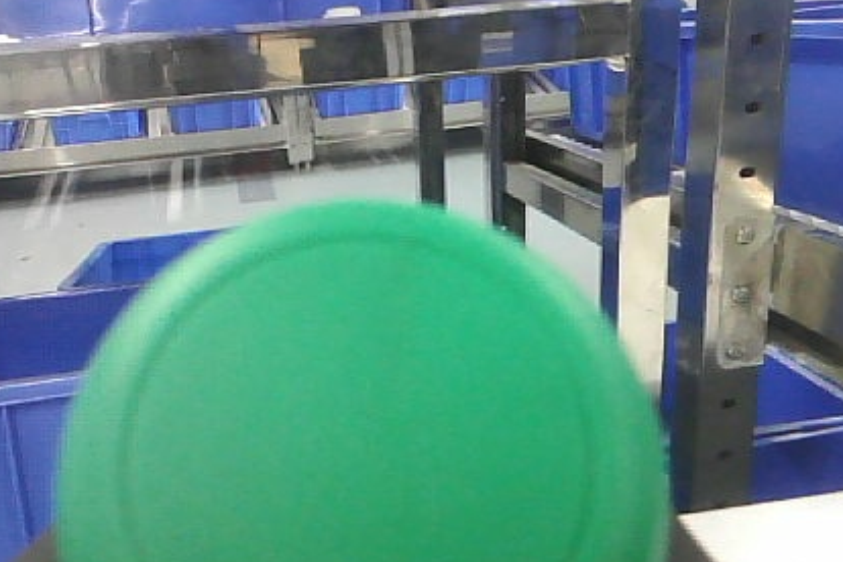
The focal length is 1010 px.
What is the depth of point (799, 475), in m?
1.297
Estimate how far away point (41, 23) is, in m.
1.009
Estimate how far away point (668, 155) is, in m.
0.704
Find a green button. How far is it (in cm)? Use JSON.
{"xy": [365, 503], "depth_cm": 6.8}
